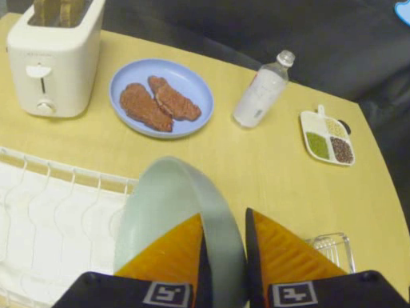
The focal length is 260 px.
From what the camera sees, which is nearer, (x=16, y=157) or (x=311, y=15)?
(x=16, y=157)

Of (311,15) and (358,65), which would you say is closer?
(311,15)

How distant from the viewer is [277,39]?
669mm

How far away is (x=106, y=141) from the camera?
0.42m

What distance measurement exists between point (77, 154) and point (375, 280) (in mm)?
415

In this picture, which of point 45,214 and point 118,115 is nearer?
point 45,214

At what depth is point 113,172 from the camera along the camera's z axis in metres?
0.39

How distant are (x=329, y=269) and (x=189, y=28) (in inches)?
29.65

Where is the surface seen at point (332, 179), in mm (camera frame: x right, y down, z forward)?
(281, 75, 540)

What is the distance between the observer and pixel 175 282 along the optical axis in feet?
0.30

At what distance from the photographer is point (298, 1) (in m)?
0.55

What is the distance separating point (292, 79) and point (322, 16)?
0.26 meters

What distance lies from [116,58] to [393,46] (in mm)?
807

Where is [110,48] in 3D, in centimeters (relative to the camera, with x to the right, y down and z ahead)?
(-23.3, -27.3, 54.3)

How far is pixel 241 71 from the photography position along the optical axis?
25.36 inches

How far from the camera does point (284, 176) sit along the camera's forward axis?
50.1 cm

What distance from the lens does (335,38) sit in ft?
2.06
